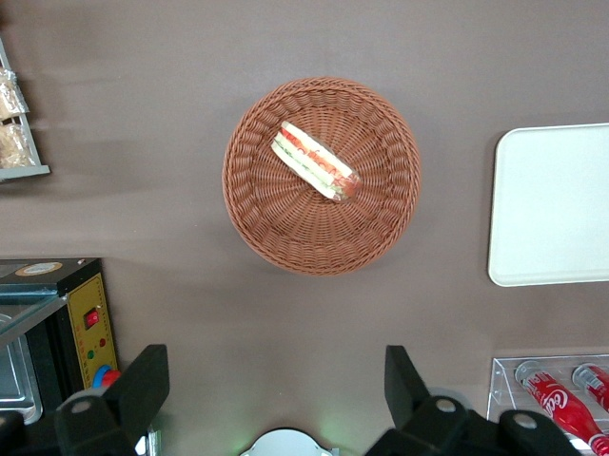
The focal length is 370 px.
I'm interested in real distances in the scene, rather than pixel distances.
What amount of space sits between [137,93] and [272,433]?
64.4 centimetres

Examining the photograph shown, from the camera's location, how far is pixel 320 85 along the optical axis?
0.51 metres

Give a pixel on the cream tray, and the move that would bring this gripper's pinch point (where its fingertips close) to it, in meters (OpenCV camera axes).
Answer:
(552,204), offset (0.419, -0.099, 0.444)

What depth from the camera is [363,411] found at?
71.4cm

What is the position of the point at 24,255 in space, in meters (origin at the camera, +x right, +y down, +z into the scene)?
(-0.489, 0.038, 0.633)

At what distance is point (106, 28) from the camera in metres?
0.54

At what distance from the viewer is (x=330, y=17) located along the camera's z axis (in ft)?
1.77

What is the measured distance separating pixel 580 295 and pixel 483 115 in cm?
37.1

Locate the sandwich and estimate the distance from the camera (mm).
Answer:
(314,160), 493 mm

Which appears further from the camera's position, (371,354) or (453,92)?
(371,354)

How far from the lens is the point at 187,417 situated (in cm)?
71.7

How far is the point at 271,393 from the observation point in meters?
0.70

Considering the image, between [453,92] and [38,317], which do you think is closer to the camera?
[38,317]

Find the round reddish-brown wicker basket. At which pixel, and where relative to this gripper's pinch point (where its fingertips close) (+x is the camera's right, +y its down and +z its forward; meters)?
(285, 237), offset (-0.022, -0.044, 0.442)

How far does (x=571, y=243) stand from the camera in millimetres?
624

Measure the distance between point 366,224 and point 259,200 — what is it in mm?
178

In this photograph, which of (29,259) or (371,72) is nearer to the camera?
(371,72)

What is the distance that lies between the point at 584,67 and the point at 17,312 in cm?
89.1

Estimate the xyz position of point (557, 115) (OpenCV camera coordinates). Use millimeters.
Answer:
(391, -184, 573)

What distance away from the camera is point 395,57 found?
55.3 cm
